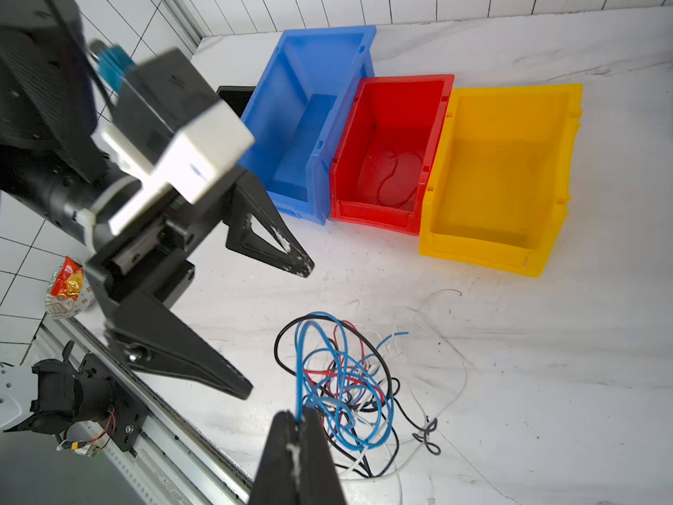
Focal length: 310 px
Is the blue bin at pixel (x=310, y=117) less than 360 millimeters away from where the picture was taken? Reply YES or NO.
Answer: NO
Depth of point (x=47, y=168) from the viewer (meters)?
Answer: It's about 0.16 meters away.
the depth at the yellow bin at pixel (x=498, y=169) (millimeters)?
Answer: I'd say 419 millimeters.
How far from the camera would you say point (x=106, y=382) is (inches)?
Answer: Its depth is about 19 inches.
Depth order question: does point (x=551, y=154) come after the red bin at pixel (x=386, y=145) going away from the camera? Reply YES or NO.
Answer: NO
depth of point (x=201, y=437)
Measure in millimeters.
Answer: I'd say 428 millimeters.
